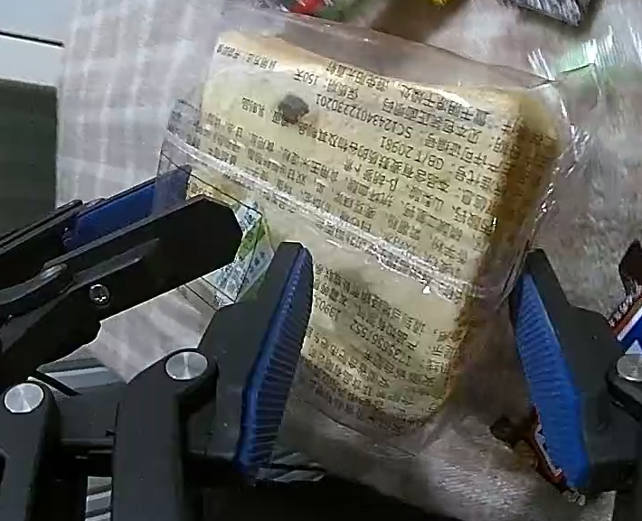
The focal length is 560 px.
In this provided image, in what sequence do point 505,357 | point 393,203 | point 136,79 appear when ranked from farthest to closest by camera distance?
point 136,79 → point 505,357 → point 393,203

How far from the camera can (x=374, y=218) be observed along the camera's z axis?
0.384 ft

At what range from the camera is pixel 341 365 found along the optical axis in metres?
0.129

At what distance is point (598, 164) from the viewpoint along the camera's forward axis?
0.142 m

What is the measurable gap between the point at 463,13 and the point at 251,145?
0.285 feet

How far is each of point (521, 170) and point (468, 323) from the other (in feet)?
0.105

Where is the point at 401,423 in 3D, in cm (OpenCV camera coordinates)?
(1.7, 3.7, 12.1)

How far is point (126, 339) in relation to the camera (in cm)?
35.2

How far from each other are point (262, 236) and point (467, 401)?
9.0cm

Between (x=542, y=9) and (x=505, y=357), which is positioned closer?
(x=542, y=9)

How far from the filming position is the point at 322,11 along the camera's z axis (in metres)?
0.170

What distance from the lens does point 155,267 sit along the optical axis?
12.9cm

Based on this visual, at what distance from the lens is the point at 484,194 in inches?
3.95

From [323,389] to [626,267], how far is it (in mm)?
82

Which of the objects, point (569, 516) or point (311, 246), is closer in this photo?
point (311, 246)

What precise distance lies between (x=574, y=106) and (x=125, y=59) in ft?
0.987

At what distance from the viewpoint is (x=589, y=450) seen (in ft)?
0.220

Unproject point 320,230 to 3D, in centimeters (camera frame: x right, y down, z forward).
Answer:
(0.0, -0.7, 12.8)

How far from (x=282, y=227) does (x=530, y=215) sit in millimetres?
60

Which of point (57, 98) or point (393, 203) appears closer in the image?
point (393, 203)

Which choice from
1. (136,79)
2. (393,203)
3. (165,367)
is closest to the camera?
(165,367)

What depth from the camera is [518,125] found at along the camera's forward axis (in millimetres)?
95

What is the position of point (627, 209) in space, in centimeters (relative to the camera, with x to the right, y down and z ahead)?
(8.3, -1.1, 13.7)
